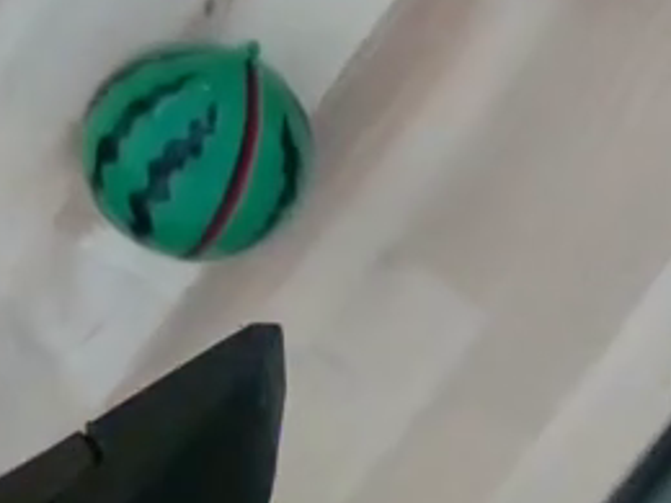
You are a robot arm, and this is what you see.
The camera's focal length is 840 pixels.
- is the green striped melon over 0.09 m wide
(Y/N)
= N
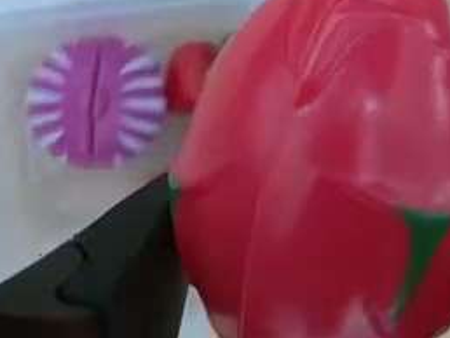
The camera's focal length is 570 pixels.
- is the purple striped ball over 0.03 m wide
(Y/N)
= Y
